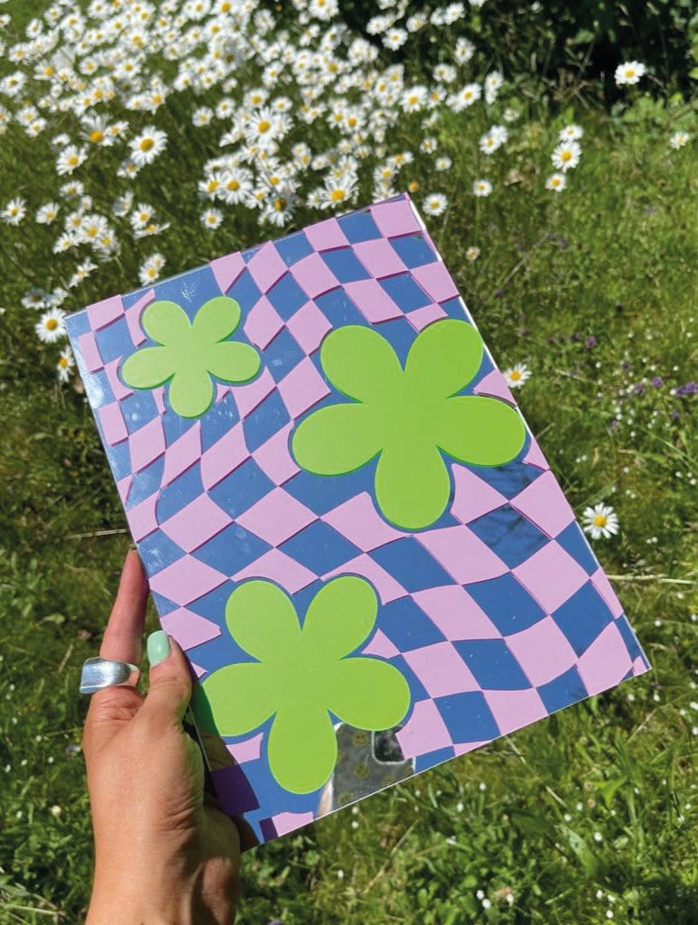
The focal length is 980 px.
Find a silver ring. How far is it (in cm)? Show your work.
Location: (107, 675)
Edges: (80, 677), (140, 670)
Span in pixels = √((140 − 80)² + (677 − 670)²) = 60 px
True span ≈ 2.2 cm
Distance = focal length × true span ÷ span in pixels = 980 × 2.2 ÷ 60 = 35.9 cm
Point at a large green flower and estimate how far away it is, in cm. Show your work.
Location: (405, 417)
Edges: (302, 421), (522, 423)
Span in pixels = √((522 − 302)² + (423 − 421)²) = 220 px
True span ≈ 7.9 cm
Distance = focal length × true span ÷ span in pixels = 980 × 7.9 ÷ 220 = 35.2 cm
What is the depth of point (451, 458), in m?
0.347
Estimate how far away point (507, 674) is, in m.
0.323
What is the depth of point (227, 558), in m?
0.340
